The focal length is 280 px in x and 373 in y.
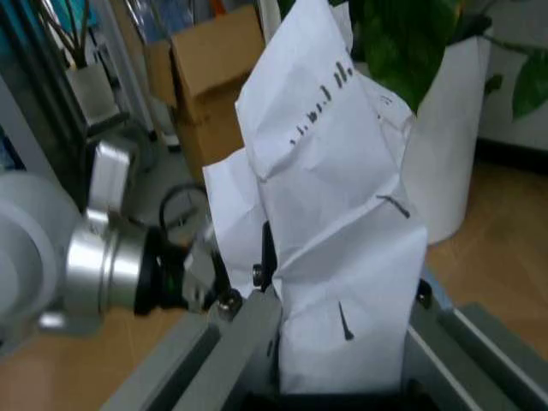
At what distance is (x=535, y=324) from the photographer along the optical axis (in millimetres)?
569

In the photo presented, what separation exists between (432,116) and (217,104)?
2.321ft

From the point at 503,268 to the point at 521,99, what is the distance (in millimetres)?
358

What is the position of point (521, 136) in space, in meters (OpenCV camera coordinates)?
(0.810, -0.174, 0.886)

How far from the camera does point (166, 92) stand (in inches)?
41.46

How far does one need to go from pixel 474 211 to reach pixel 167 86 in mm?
1073

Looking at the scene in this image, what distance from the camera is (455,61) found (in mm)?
576

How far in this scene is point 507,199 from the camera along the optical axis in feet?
2.724

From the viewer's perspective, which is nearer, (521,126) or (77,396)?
(77,396)

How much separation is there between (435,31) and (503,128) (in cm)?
70.0

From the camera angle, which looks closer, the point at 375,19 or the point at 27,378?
the point at 375,19

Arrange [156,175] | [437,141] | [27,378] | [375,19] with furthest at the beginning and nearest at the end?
[156,175] > [27,378] > [437,141] > [375,19]

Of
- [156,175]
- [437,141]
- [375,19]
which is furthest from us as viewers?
[156,175]

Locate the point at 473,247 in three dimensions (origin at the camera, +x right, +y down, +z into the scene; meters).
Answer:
(0.545, 0.078, 0.742)

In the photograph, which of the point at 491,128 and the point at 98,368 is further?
the point at 491,128

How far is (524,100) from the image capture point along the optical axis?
0.463 m

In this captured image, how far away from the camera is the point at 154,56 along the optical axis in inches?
41.02

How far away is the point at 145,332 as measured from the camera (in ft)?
2.675

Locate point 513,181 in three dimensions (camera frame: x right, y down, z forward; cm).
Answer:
(77.2, -6.6, 87.4)

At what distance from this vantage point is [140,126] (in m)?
2.169

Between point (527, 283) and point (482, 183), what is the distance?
34.5 cm

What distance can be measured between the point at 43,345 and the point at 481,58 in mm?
1371

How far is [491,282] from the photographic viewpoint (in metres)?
0.658
